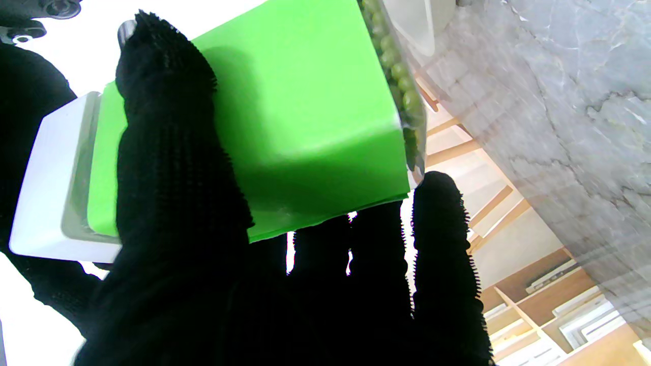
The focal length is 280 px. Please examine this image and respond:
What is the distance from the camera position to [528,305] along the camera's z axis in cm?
37.1

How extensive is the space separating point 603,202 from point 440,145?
0.24 metres

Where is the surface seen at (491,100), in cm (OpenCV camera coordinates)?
(21.0, -10.4, 33.5)

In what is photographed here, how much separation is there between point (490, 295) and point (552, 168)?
0.19 meters

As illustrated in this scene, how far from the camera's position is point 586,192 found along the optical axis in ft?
0.88

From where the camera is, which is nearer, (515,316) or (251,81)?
(251,81)

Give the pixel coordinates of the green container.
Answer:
(304, 112)

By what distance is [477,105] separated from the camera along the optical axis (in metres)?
0.38

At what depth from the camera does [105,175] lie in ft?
0.29

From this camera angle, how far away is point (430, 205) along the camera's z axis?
10.6 centimetres

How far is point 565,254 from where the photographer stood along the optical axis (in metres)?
0.39

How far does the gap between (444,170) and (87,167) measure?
0.46m

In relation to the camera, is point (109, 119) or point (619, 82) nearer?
point (109, 119)

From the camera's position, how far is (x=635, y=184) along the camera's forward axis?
20.7 cm

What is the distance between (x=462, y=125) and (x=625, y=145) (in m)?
0.29

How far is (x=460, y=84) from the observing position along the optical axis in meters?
0.39

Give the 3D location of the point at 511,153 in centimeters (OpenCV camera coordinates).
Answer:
(25.7, -4.5, 36.8)

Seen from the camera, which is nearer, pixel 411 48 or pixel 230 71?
pixel 230 71
